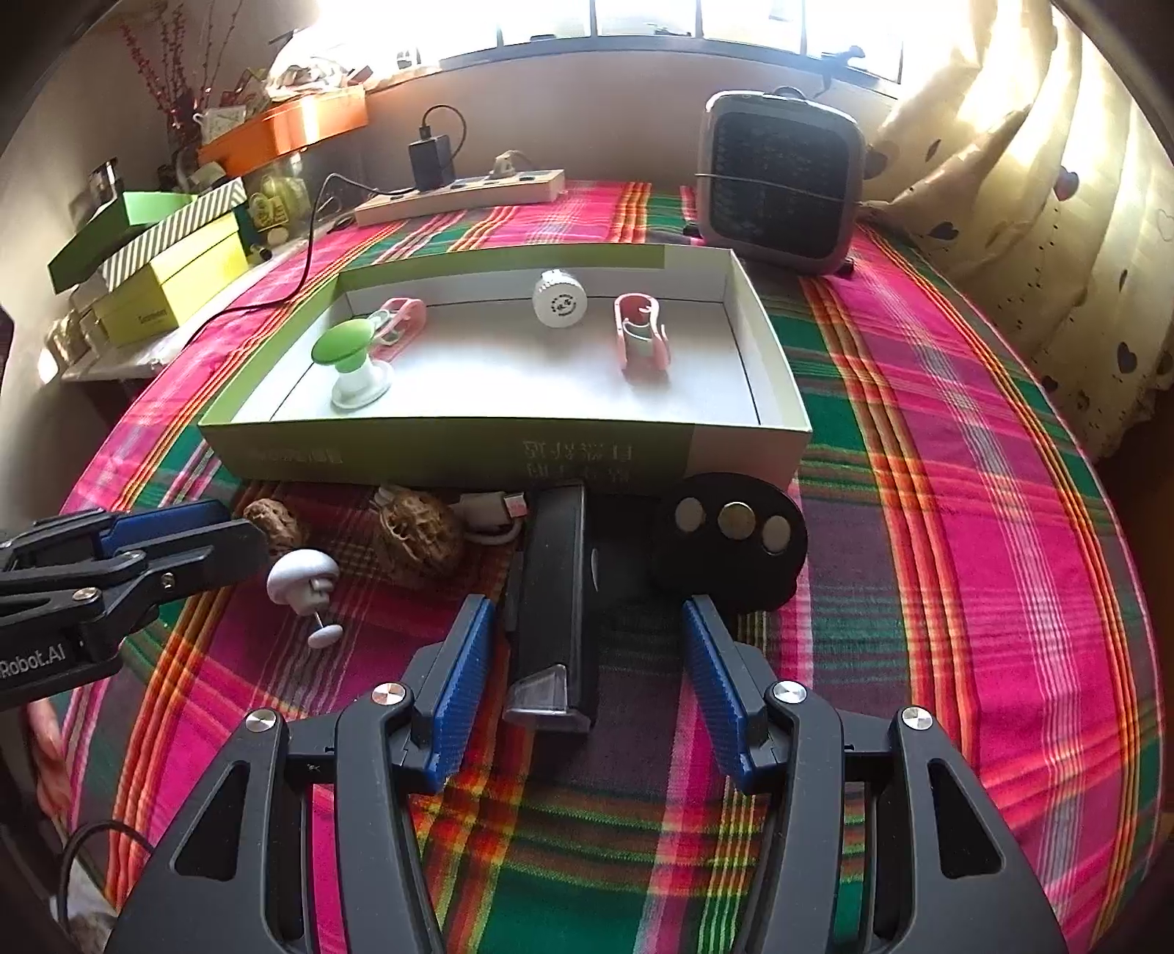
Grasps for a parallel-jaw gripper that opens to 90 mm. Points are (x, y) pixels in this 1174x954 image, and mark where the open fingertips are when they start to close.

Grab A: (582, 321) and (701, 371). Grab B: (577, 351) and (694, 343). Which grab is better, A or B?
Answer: B

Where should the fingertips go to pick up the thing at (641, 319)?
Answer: [[592, 345], [682, 343]]

